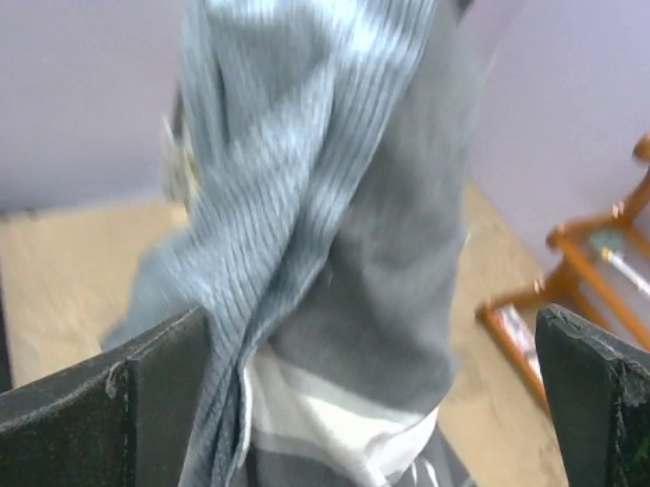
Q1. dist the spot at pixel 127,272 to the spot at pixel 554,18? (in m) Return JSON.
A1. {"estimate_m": 0.662}

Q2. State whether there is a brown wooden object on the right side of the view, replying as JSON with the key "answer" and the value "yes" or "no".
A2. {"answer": "yes"}

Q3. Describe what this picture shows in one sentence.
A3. Grey and blue-grey fabric with a white band hangs in front of the camera between two black gripper fingers, with a tan surface, a pale wall and a brown wooden frame-like object behind it.

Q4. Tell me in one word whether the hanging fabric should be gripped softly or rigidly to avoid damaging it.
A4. Softly

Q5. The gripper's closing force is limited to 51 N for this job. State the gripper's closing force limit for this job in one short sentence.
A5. The closing force limit is 51 N.

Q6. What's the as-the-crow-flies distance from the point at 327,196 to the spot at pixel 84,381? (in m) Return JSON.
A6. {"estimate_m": 0.078}

